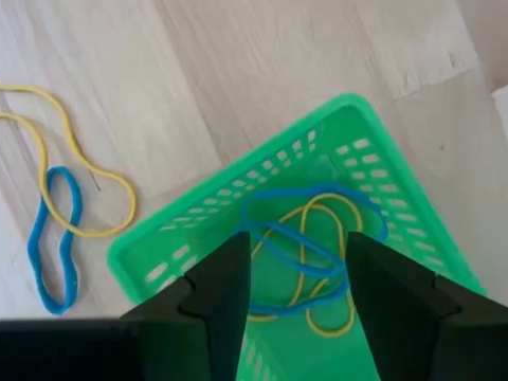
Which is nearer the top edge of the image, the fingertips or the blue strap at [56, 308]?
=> the fingertips
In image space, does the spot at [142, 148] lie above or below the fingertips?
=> above
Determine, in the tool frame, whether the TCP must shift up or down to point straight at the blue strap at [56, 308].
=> down
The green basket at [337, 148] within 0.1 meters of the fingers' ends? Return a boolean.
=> true
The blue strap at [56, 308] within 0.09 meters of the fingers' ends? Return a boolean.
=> false
